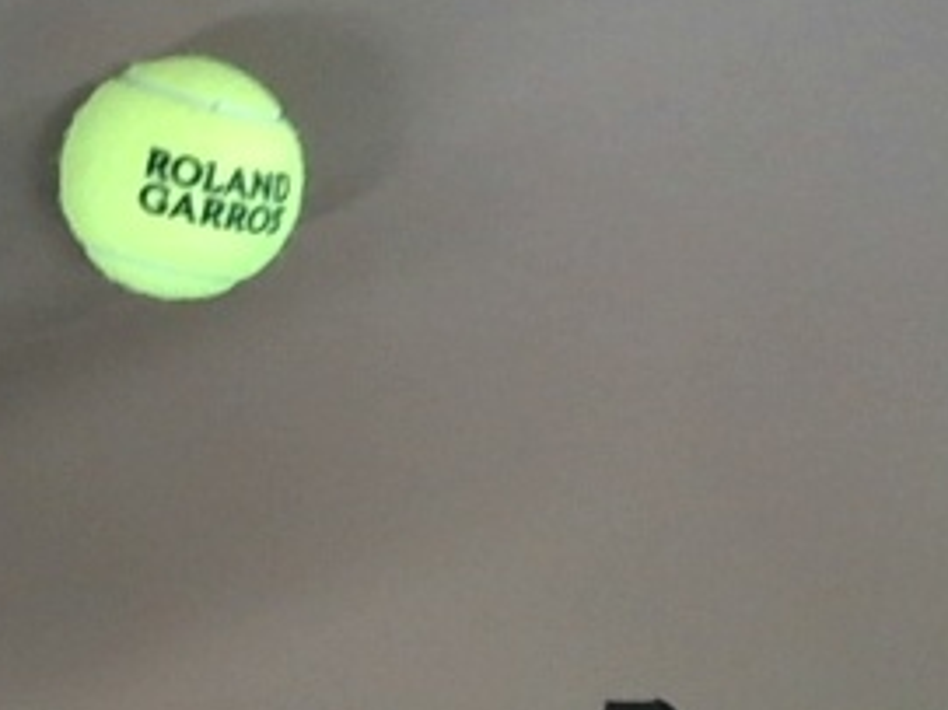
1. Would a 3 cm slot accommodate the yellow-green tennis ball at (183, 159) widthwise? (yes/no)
No
